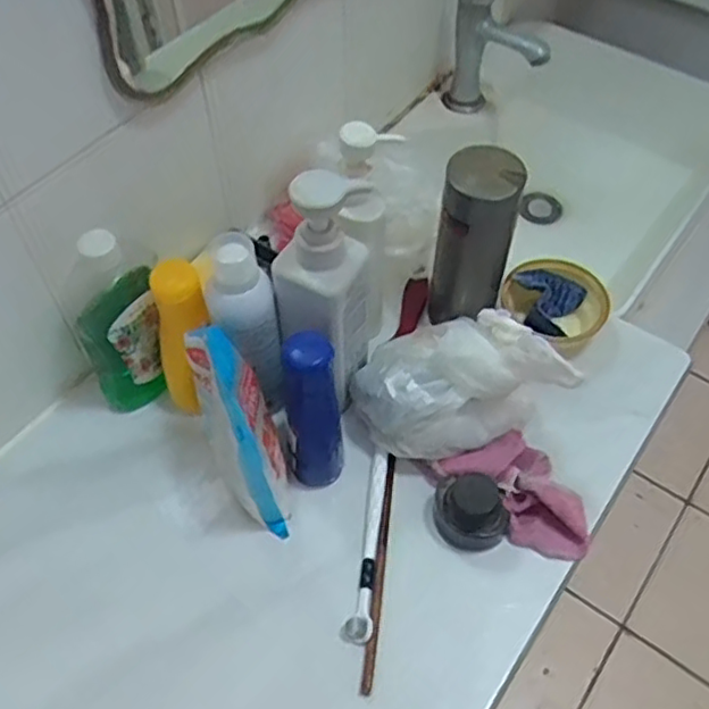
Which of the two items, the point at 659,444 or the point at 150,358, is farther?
the point at 659,444

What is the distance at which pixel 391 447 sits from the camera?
24.55 inches

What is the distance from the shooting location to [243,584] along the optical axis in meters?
0.607

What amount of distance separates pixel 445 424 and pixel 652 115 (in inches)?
25.32

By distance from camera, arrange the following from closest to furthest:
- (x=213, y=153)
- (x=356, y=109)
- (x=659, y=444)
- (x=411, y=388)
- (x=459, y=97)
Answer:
(x=411, y=388), (x=213, y=153), (x=356, y=109), (x=459, y=97), (x=659, y=444)

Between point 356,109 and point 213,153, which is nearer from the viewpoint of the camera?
point 213,153

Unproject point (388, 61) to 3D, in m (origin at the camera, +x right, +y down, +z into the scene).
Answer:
(0.040, -0.346, 0.867)

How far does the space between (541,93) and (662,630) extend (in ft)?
3.322

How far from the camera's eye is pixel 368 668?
550 mm

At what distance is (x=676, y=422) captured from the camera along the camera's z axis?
164.9 cm

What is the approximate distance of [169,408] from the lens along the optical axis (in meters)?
0.673

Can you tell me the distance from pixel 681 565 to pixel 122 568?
4.110 feet

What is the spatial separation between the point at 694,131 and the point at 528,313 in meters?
0.464

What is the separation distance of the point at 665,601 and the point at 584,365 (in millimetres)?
958

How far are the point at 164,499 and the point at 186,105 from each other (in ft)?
1.118

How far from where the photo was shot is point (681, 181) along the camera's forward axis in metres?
1.060

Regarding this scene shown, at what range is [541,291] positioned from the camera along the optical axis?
2.352 feet

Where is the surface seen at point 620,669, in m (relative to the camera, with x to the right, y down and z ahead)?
(0.487, 0.576, 1.340)

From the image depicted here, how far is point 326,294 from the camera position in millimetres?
536

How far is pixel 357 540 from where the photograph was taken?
1.981 ft

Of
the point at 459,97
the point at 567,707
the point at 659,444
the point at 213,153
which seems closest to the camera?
the point at 213,153

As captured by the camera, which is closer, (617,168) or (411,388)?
(411,388)

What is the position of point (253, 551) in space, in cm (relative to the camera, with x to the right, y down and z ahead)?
(-8.4, 16.4, 61.1)
